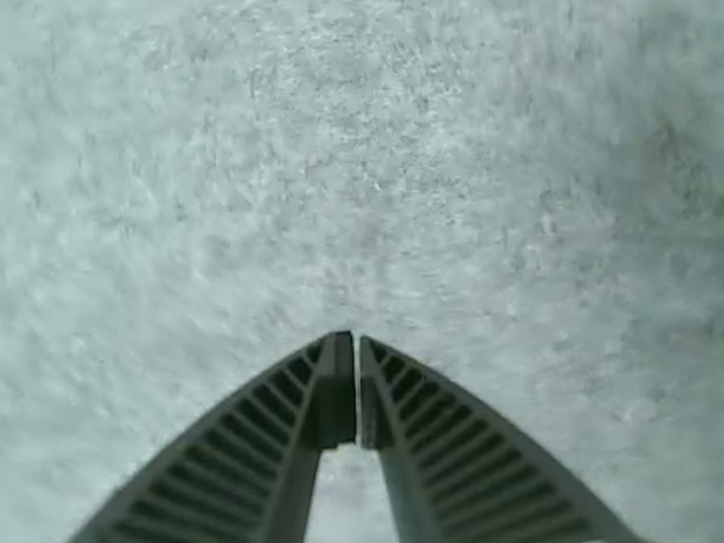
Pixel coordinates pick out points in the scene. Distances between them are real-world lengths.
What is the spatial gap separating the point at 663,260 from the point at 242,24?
0.725 feet

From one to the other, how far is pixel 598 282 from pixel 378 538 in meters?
0.14

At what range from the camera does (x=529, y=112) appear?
0.31m

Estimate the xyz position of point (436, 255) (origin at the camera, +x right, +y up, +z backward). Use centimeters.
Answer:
(3.2, 0.7, -31.3)

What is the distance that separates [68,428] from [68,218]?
98 mm

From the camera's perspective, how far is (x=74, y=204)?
0.35 metres

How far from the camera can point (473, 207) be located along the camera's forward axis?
0.31m

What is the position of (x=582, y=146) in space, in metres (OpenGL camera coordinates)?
(0.094, 0.054, -0.304)

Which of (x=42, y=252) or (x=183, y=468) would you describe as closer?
(x=183, y=468)

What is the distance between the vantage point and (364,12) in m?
0.33

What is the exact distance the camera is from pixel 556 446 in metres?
0.29

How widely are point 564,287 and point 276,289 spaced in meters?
0.13

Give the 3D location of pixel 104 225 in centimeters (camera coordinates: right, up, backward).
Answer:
(-12.2, 2.2, -35.0)

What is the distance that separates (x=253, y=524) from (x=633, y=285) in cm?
24.0

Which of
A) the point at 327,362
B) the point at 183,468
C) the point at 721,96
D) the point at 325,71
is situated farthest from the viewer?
the point at 325,71

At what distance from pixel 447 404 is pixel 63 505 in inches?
11.07

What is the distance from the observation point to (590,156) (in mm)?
302

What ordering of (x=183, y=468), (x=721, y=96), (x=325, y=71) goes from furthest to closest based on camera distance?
(x=325, y=71) → (x=721, y=96) → (x=183, y=468)

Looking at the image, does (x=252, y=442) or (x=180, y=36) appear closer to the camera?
(x=252, y=442)

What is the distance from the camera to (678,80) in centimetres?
29.7

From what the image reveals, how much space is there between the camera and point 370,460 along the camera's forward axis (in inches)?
12.19

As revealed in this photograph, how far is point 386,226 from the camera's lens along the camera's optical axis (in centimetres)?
31.9
